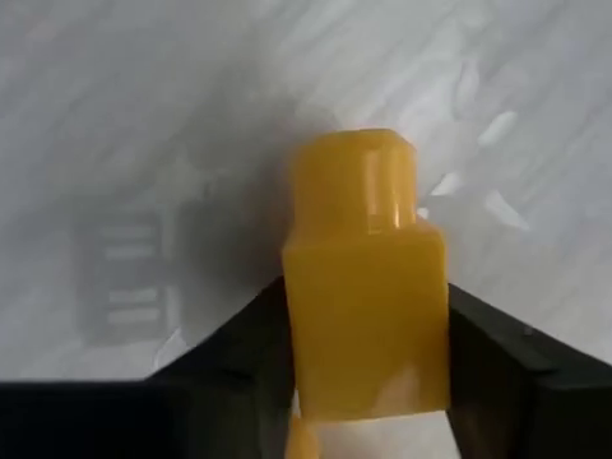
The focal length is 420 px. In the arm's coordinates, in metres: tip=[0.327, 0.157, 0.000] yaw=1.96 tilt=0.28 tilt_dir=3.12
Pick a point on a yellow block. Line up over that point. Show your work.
Yellow block: pixel (366, 306)
Going straight down, the gripper lands at: (357, 298)
Gap right in the picture ≈ -0.004 m
Gap up in the picture ≈ 0.006 m
Picture right, in the arm's axes = (cos(yaw), sin(yaw)) = (cos(1.96), sin(1.96)) = (-0.379, 0.925)
Picture up, in the arm's axes = (-sin(yaw), cos(yaw)) = (-0.925, -0.379)
Move = gap right · picture right + gap up · picture up = -0.004 · (-0.379, 0.925) + 0.006 · (-0.925, -0.379) = (-0.004, -0.006) m
Target = tip + move = (0.327, 0.157) + (-0.004, -0.006) = (0.323, 0.151) m
Distance to move = √((-0.004)² + (-0.006)²) = 0.007 m
Lined up to begin with (within 0.02 m)? 0.007 < 0.02, so yes
